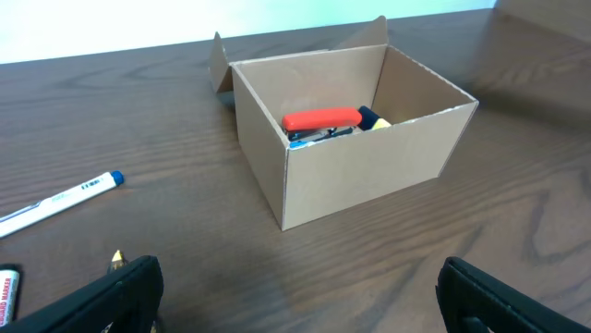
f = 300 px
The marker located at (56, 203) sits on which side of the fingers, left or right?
left
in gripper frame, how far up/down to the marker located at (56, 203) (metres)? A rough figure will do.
0.07 m down
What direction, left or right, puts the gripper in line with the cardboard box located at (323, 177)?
right
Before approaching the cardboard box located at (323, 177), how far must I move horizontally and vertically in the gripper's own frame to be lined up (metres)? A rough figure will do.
0.02 m right, 0.04 m down
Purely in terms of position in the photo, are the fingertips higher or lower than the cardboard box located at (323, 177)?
lower
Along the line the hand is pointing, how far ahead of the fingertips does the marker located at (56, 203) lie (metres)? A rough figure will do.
around 0.15 m
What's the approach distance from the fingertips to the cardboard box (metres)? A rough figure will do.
around 0.14 m
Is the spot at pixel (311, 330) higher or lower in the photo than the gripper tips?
lower
